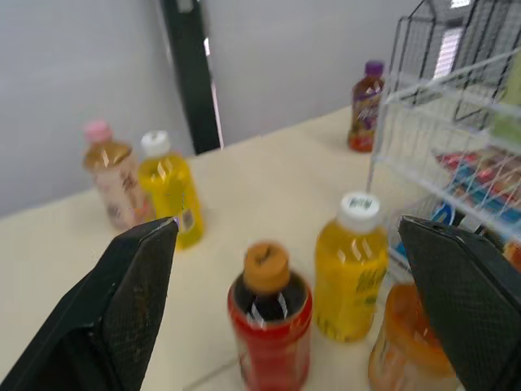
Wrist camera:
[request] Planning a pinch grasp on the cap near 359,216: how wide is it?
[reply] 2.8 cm
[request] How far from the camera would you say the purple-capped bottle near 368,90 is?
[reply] 52.7 cm
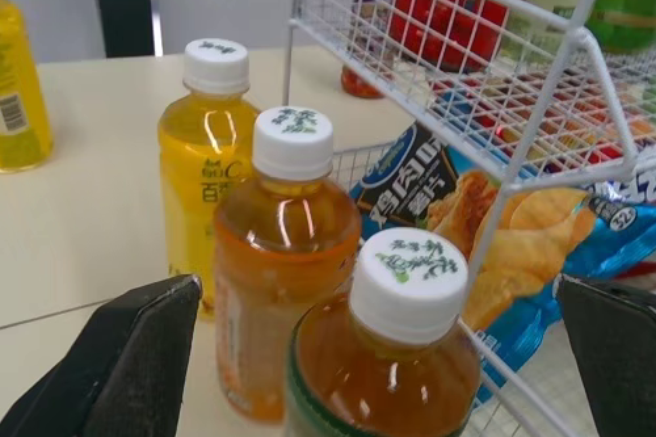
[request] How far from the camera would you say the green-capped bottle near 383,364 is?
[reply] 14.6 cm
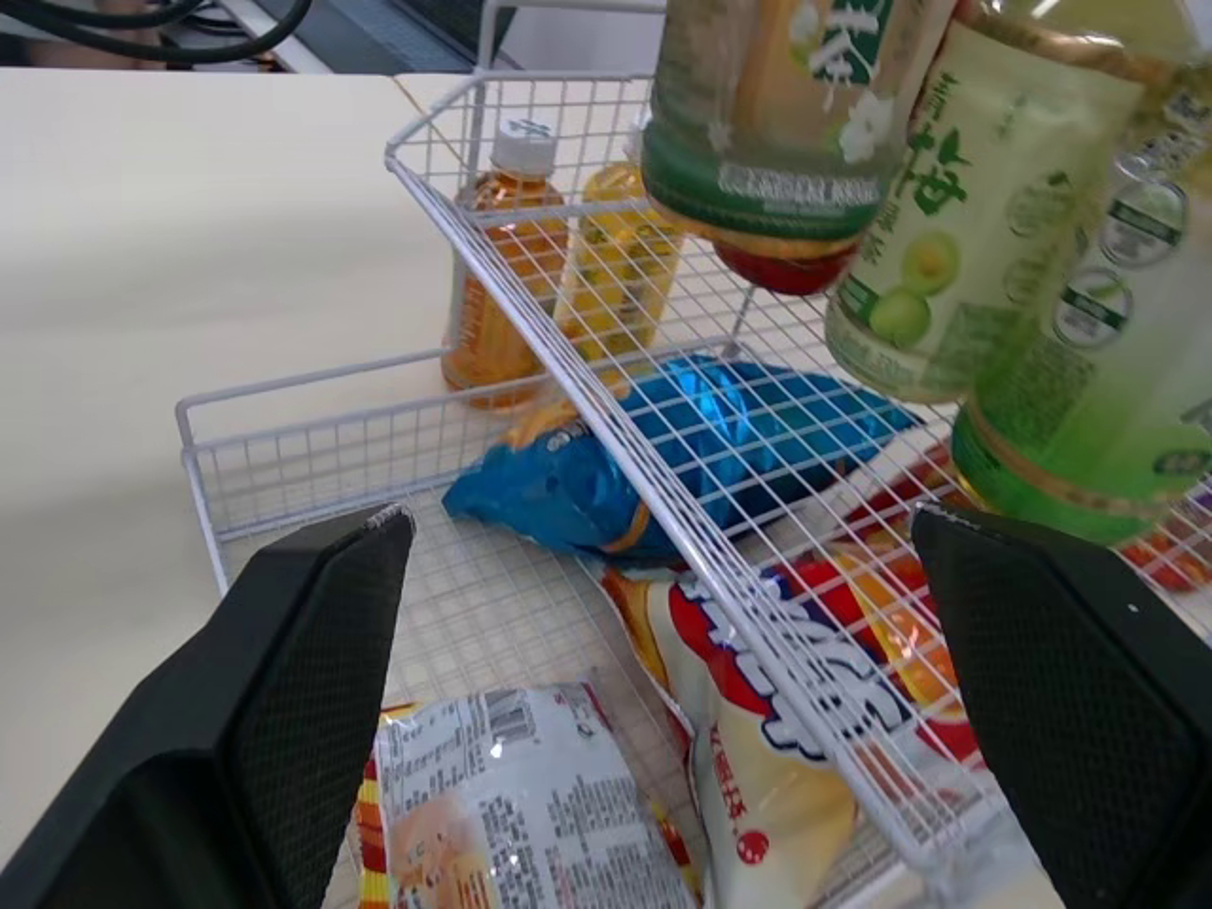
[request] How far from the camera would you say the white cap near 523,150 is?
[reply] 31.9 cm
